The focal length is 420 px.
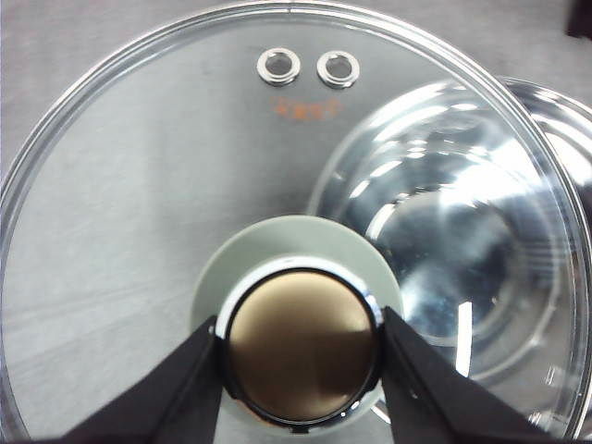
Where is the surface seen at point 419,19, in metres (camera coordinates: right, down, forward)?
(0.117, -0.212, 0.445)

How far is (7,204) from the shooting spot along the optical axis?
0.159 meters

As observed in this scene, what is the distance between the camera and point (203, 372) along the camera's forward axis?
9.3 cm

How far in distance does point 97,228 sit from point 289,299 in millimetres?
353

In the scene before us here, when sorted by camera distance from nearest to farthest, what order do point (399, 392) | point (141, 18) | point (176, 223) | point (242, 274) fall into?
1. point (399, 392)
2. point (242, 274)
3. point (176, 223)
4. point (141, 18)

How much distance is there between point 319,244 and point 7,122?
1.418 feet

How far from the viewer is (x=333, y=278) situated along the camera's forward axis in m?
0.112

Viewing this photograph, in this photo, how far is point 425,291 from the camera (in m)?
0.333

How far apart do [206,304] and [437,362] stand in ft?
0.227

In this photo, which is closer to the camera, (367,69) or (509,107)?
(509,107)

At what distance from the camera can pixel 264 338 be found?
107 millimetres

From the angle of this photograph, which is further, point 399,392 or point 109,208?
point 109,208

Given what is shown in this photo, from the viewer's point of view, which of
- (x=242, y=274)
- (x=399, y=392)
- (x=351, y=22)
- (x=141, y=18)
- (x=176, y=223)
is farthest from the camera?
(x=141, y=18)

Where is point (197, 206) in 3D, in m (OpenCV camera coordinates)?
(-0.107, -0.014, 0.408)

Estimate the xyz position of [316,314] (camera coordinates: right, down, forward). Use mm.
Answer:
(2, 24, 109)

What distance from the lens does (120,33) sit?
43.4 cm

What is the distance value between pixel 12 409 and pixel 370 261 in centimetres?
15.3

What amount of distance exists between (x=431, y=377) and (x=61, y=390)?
0.400 m

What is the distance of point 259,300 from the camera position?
0.109 metres

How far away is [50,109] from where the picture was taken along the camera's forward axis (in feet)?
0.523

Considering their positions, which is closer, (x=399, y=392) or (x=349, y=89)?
(x=399, y=392)

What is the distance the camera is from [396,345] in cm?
10.1

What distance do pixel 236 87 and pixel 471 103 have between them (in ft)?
0.978
